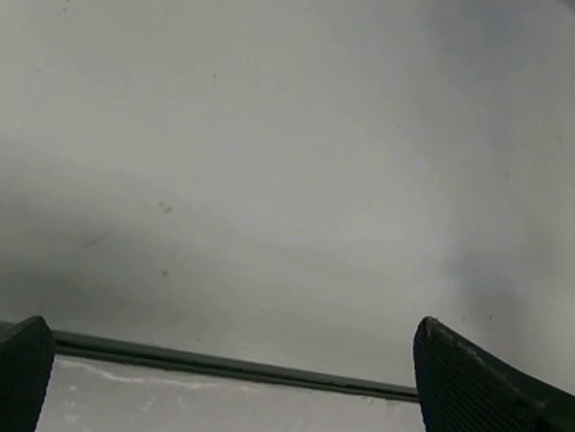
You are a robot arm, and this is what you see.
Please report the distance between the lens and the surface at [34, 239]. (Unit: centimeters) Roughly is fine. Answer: 32 centimeters.
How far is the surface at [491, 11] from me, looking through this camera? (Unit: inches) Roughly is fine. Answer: 19 inches.
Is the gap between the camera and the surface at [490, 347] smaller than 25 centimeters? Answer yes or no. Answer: No.
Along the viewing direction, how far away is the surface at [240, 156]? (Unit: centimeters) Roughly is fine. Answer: 38 centimeters.
